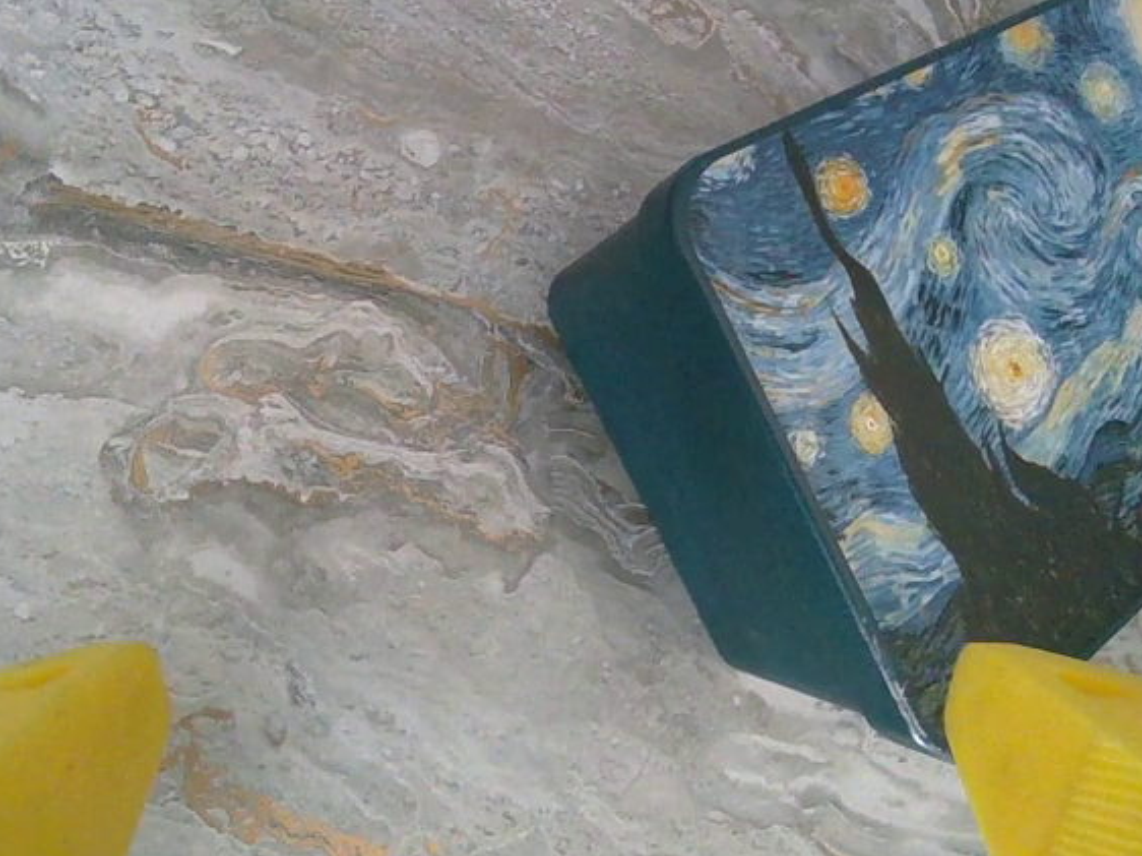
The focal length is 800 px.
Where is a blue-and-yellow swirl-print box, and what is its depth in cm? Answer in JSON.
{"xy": [874, 348], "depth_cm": 15.6}
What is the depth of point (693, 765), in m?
0.213
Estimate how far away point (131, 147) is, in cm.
18.6
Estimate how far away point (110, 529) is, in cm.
17.5
